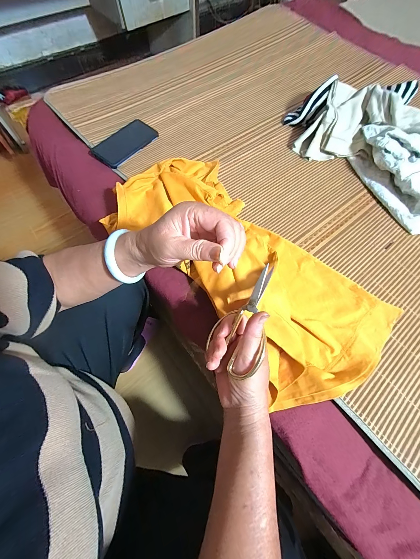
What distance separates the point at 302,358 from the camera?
30.9 cm

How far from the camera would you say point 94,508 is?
218 millimetres

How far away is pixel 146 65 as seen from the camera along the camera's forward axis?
2.242 feet

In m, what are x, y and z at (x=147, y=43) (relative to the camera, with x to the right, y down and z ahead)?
(-0.392, -1.485, 1.387)

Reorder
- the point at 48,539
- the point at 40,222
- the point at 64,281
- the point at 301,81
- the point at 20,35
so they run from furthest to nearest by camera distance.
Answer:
the point at 20,35
the point at 40,222
the point at 301,81
the point at 64,281
the point at 48,539

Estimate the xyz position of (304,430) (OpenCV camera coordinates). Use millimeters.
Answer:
(133, 214, 312)

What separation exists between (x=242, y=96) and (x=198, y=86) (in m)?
0.140

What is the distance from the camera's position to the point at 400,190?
18.85 inches

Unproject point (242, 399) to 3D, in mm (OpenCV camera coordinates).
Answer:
(37, 137, 252)

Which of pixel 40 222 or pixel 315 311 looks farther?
pixel 40 222

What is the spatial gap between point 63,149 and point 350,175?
2.332 ft

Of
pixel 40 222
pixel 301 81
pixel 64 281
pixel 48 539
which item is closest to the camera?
pixel 48 539

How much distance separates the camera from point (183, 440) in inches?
24.42

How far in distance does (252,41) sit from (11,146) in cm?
125.8

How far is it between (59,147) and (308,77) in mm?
766

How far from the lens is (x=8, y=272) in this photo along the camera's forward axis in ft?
0.885

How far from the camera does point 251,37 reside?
2.492 ft

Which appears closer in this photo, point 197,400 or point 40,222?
point 197,400

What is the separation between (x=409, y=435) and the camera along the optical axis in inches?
12.02

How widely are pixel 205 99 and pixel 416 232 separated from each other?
642mm

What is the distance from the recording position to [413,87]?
1.731ft

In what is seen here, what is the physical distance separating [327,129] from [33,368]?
70.2cm

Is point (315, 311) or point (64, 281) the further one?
point (315, 311)
